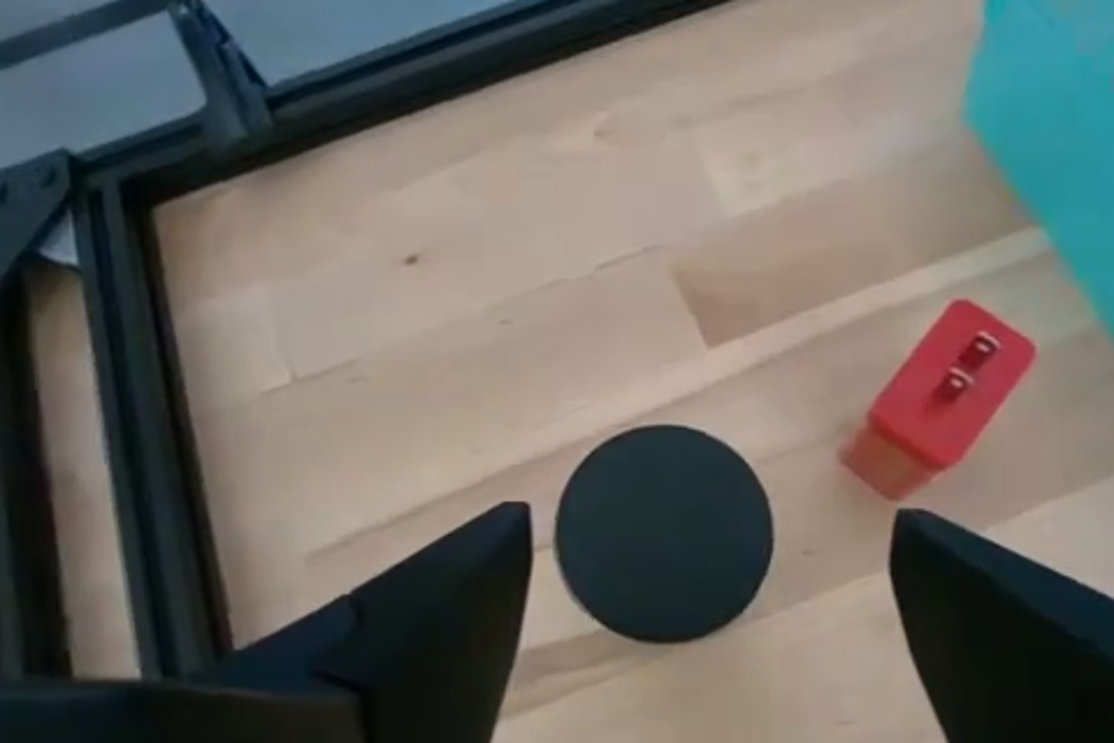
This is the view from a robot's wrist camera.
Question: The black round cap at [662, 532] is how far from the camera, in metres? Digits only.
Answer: 0.159

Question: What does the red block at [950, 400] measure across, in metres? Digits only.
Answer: 0.028

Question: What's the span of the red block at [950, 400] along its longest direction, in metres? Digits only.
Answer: 0.064

